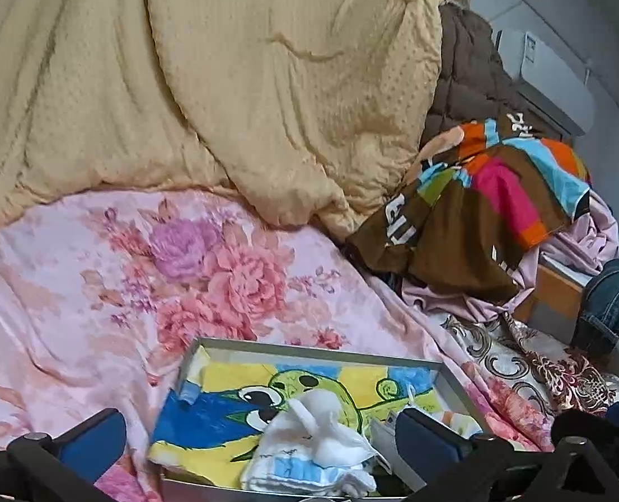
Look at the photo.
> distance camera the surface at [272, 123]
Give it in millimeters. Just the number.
908
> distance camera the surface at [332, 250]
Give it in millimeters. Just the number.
765
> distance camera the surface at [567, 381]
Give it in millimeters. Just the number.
492
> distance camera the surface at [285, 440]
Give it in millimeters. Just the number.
357
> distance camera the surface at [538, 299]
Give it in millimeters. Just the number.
690
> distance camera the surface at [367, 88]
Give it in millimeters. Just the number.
863
